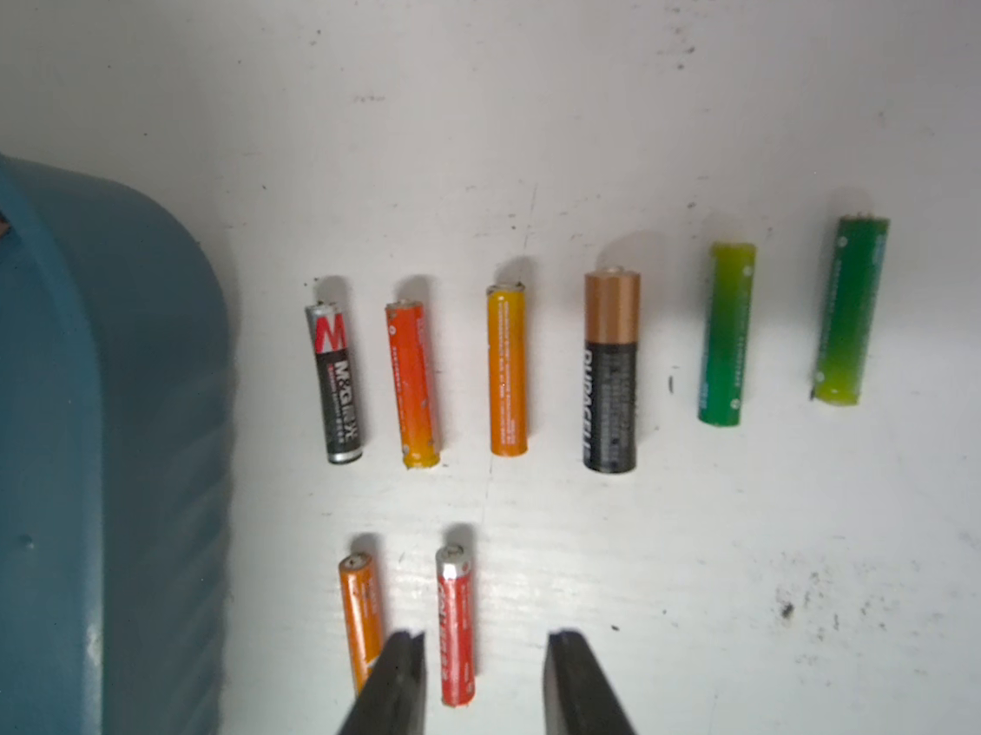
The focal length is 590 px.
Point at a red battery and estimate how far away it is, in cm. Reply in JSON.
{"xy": [456, 624], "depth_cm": 16.6}
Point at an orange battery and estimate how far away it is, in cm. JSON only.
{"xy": [359, 610], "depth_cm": 16.9}
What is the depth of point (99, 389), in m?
0.107
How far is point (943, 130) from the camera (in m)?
0.139
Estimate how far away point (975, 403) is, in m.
0.146
